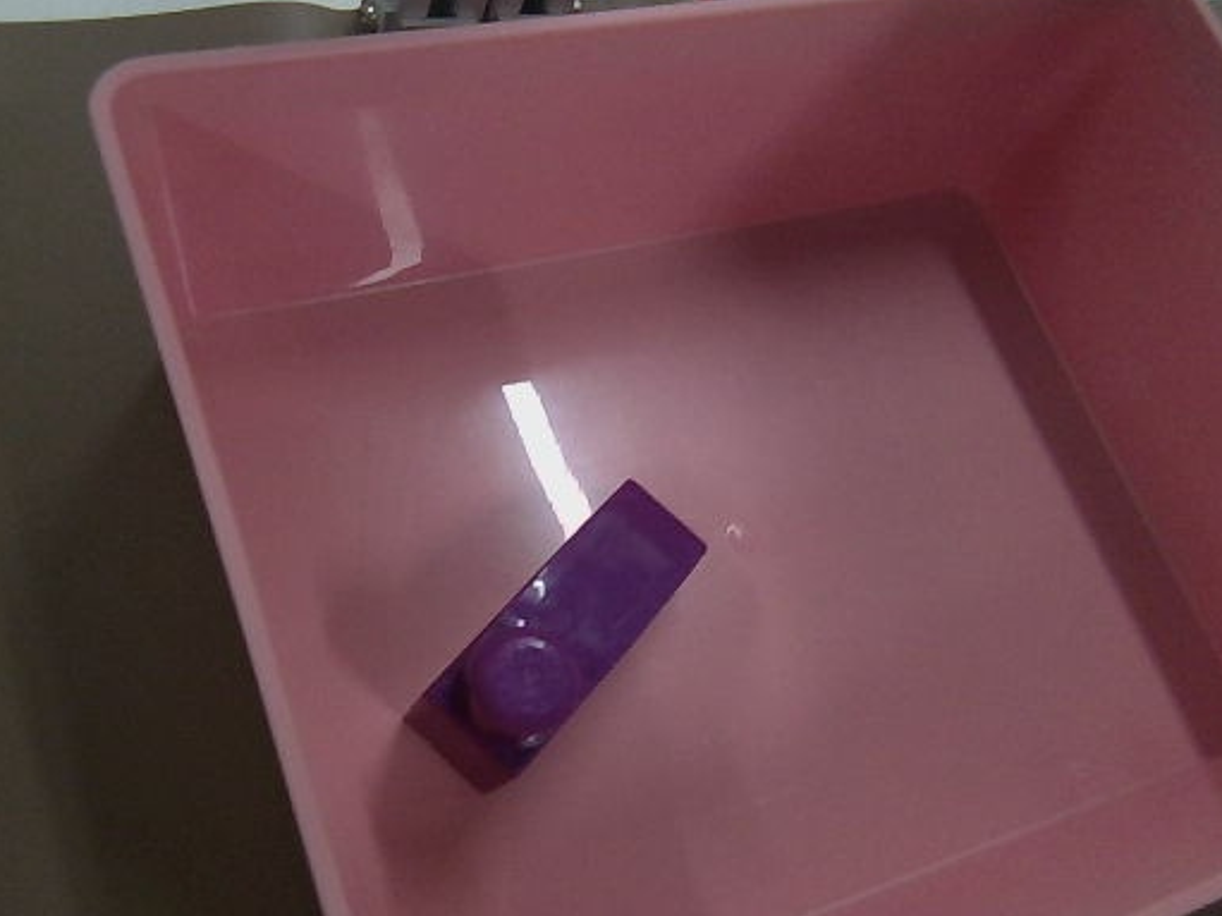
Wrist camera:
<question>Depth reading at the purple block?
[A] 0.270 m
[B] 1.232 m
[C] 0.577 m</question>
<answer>[A] 0.270 m</answer>
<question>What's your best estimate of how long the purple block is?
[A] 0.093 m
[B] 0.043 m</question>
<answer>[A] 0.093 m</answer>
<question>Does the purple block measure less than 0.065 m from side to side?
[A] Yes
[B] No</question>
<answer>[A] Yes</answer>
